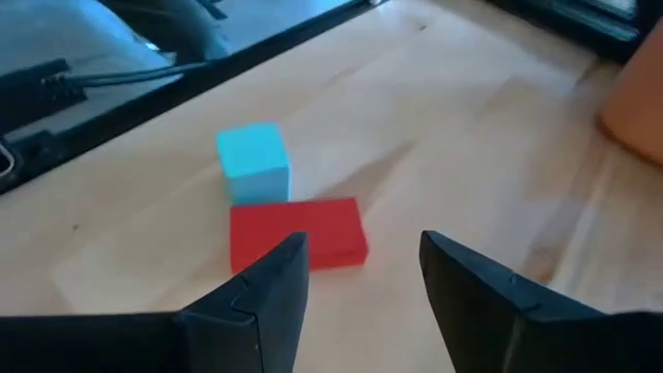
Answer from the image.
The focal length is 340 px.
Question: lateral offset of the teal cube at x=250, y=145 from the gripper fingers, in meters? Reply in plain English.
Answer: The lateral shift required before the jaws line up with the teal cube at x=250, y=145 is 0.052 meters to the left.

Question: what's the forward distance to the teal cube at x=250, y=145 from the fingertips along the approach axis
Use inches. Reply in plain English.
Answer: Measured along the approach axis, the fingertips are short of the teal cube at x=250, y=145 by 2.3 inches.

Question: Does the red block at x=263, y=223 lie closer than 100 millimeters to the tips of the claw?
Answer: yes

